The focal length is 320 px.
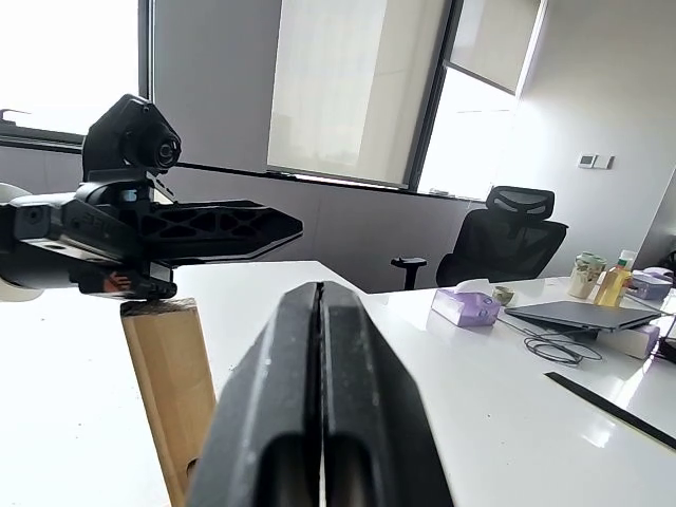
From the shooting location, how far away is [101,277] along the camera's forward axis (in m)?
0.166

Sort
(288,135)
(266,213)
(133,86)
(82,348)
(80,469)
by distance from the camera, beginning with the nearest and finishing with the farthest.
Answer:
(266,213)
(80,469)
(82,348)
(133,86)
(288,135)

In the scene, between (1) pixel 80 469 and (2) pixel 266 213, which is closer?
(2) pixel 266 213

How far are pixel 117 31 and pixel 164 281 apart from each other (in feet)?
4.653

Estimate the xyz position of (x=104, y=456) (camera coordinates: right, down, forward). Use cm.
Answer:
(-21.4, 17.7, 30.5)

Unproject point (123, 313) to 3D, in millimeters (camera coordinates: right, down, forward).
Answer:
(-111, 23, 175)

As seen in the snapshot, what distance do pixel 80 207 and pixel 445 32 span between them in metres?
2.230

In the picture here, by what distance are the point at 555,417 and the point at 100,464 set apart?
1.772 feet

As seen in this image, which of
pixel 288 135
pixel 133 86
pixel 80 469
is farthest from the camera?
pixel 288 135

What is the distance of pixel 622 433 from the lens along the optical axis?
425 millimetres

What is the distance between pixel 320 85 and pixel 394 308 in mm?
1315

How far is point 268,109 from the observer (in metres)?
1.363

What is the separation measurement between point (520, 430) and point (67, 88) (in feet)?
5.224

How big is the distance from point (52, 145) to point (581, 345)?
5.309 ft

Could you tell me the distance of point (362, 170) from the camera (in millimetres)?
1863

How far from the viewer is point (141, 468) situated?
0.988 feet

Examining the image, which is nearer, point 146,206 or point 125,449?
point 146,206

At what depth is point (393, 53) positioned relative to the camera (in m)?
1.680

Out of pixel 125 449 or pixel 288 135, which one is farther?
pixel 288 135

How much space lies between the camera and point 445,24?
69.57 inches

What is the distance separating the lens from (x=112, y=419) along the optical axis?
34.8 centimetres

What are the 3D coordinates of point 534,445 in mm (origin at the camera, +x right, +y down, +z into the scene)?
(251, 210, 389)

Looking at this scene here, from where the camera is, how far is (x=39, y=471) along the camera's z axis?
0.281m
